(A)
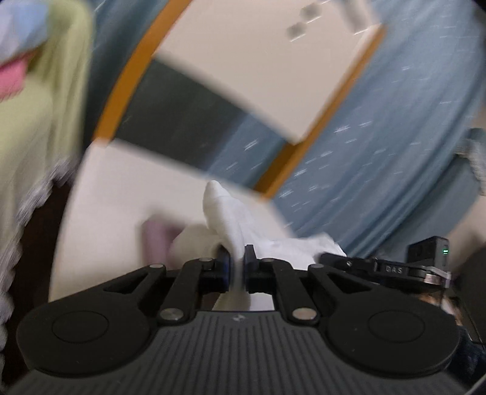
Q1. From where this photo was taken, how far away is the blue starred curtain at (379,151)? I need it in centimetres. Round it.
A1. 91

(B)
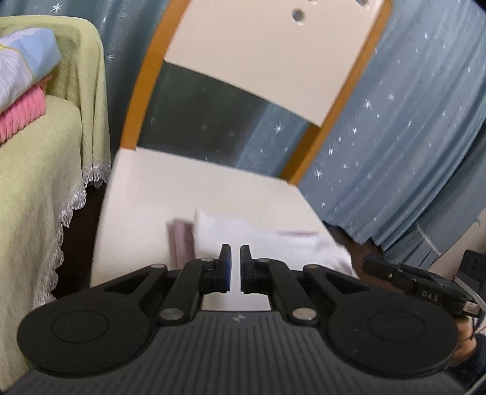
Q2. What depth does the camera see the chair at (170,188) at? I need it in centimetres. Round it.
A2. 31

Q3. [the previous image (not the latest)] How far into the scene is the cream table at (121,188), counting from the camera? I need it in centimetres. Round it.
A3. 25

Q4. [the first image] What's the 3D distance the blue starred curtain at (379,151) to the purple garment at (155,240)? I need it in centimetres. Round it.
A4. 106

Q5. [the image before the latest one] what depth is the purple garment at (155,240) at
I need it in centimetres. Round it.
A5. 22

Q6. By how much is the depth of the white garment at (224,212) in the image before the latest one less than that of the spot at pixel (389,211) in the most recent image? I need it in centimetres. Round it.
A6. 99

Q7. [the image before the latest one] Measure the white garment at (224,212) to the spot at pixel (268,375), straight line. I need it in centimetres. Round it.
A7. 11

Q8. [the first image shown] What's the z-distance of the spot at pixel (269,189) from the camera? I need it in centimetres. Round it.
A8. 49

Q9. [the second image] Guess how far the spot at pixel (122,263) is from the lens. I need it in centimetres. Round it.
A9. 19

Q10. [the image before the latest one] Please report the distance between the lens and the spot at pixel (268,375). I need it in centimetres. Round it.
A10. 4

